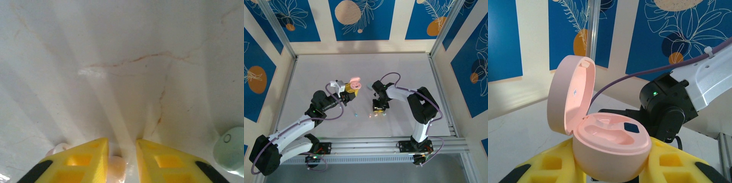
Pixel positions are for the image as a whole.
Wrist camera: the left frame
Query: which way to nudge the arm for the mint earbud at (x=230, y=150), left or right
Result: Right.
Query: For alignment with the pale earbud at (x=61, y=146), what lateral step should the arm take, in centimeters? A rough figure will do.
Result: Left: 5 cm.
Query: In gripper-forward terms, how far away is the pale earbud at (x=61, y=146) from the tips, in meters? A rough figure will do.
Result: Approximately 0.01 m.
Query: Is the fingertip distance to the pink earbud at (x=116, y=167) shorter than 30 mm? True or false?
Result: True.
